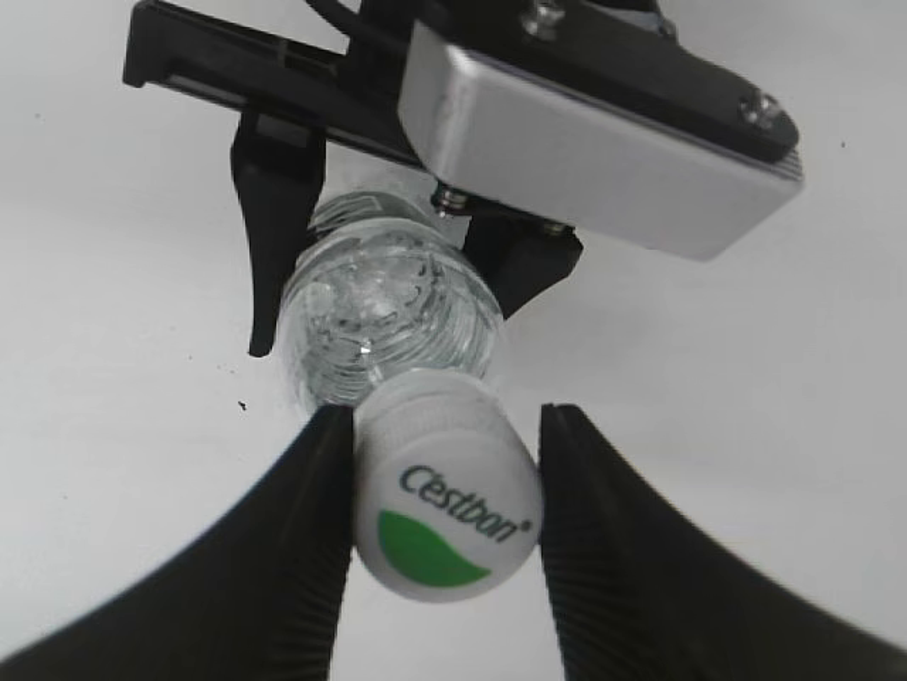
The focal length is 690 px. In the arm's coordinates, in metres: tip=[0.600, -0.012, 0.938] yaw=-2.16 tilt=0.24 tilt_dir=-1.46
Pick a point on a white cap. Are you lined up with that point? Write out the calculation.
White cap: at (447, 502)
Going straight down, the gripper lands at: (450, 460)
Offset right in the picture ~ -0.004 m
Offset up in the picture ~ 0.002 m
Picture right, in the arm's axes = (cos(yaw), sin(yaw)) = (cos(-2.16), sin(-2.16)) = (-0.556, -0.831)
Picture up, in the arm's axes = (-sin(yaw), cos(yaw)) = (0.831, -0.556)
Move = offset right * picture right + offset up * picture up = -0.004 * (-0.556, -0.831) + 0.002 * (0.831, -0.556) = (0.004, 0.002) m
New position = tip + move = (0.600, -0.012) + (0.004, 0.002) = (0.604, -0.010) m
Length of the move = sqrt(0.004**2 + 0.002**2) = 0.004 m
Lined up (within 0.02 m)? 0.004 < 0.02, so yes
